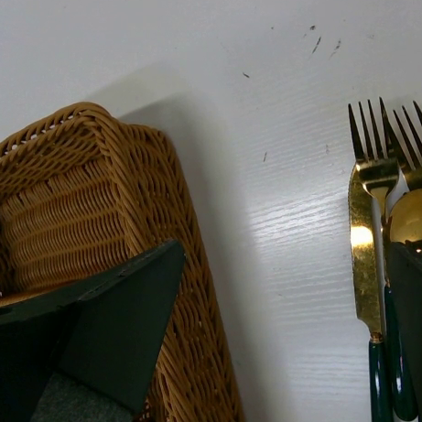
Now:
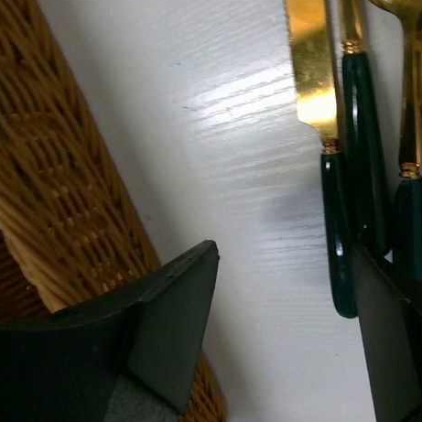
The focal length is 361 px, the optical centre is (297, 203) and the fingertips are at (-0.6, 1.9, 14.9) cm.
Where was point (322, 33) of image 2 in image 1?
[373, 269]
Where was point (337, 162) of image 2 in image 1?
[379, 349]
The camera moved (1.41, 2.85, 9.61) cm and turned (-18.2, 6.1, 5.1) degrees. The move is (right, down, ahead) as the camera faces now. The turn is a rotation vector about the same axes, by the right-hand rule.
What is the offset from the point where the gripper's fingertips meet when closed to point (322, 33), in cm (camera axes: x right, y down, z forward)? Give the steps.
Same point in image 1: (373, 269)
Lens distortion: small
With the camera's turn undone = (373, 269) rotated by (18.2, -6.1, -5.1) degrees = (333, 148)
Parallax in y = 148 - 33 = 115 px
Pixels from centre = 148 - 203 = -55 px
Depth = (focal length × move down - pixels from centre × move ahead) / parallax = (361 × 2.85 - (-55) × 9.61) / 115 = (1028.85 - (-528.55)) / 115 = 1557.4 / 115 = 13.5 cm
Right of the camera = (x - centre x) × depth / focal length = (322 - 297) × 13.5 / 361 = 0.9 cm
Down from the camera = (y - centre y) × depth / focal length = (33 - 203) × 13.5 / 361 = -6.4 cm
From the fingertips = (right, down, depth) - fingertips = (0.9, -6.4, 13.5) - (-0.6, 1.9, 14.9) = (1.5, -8.3, -1.4) cm
Between the fingers? no
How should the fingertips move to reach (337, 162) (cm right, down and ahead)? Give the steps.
Same point in image 1: (379, 349)
Lens distortion: small
With the camera's turn undone = (379, 349) rotated by (18.2, -6.1, -5.1) degrees = (342, 220)
Parallax in y = 220 - 162 = 58 px
Pixels from centre = 220 - 203 = 17 px
Depth = (focal length × move down - pixels from centre × move ahead) / parallax = (361 × 2.85 - 17 × 9.61) / 58 = (1028.85 - 163.37) / 58 = 865.48 / 58 = 14.9 cm
Right of the camera = (x - centre x) × depth / focal length = (337 - 297) × 14.9 / 361 = 1.7 cm
Down from the camera = (y - centre y) × depth / focal length = (162 - 203) × 14.9 / 361 = -1.7 cm
From the fingertips = (right, down, depth) - fingertips = (1.7, -1.7, 14.9) - (-0.6, 1.9, 14.9) = (2.3, -3.6, 0.0) cm
Between the fingers? no
